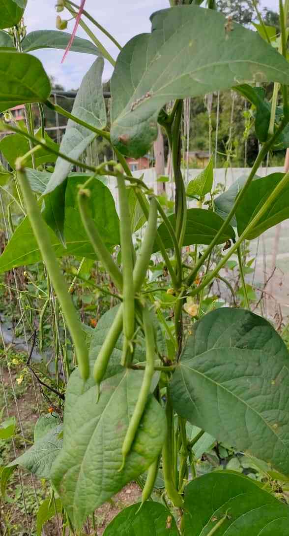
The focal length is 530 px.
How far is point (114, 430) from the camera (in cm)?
35.6
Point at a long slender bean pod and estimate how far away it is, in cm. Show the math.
Position in the image: (54, 272)
Opposite edges: (17, 162), (88, 376)
Size in the image = √((88 - 17)² + (376 - 162)²) = 225 px
Real size ≈ 13.9 cm
Depth = focal length · real size / size in the image = 530 · 13.9 / 225 = 32.7 cm
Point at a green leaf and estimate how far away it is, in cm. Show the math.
Position in the image: (103, 442)
Opposite edges: (72, 522), (131, 371)
Size in the image = √((131 - 72)² + (522 - 371)²) = 162 px
Real size ≈ 10.9 cm
Depth = focal length · real size / size in the image = 530 · 10.9 / 162 = 35.7 cm
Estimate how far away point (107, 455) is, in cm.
35.2
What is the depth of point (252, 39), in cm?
32.3
